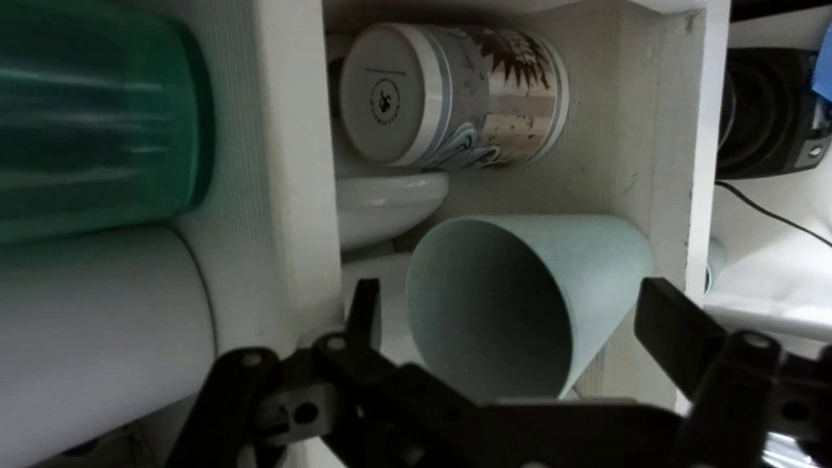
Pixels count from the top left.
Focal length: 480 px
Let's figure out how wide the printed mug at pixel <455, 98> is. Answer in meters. 0.074m
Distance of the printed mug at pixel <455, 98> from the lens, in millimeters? 231mm
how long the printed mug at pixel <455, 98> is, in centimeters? 13.5cm
